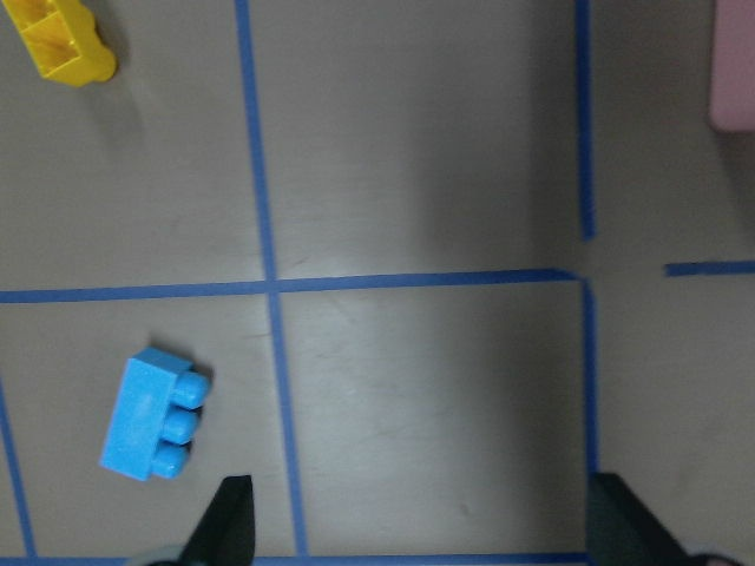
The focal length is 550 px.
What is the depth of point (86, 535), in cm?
47.1
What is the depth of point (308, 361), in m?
0.431
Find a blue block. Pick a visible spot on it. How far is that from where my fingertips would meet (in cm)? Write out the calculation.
Where the fingertips would meet: pixel (423, 481), depth ≈ 16.0 cm
Blue block: pixel (153, 421), depth ≈ 42.0 cm
Ahead = object depth - fingertip depth = 42.0 - 16.0 = 26.0 cm
Right of the fingertips ≈ -18.6 cm
Down from the fingertips ≈ 4.7 cm
Total distance = √(ahead² + right² + down²) = √(26.0² + (-18.6)² + 4.7²) = 32.3 cm
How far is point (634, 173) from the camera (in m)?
0.393
